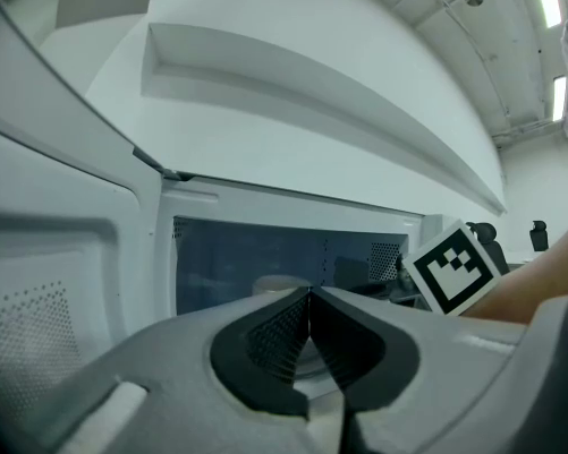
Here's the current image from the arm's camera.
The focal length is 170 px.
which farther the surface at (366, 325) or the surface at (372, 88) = The surface at (372, 88)
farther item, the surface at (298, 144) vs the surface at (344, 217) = The surface at (298, 144)
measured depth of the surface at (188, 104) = 0.43 m
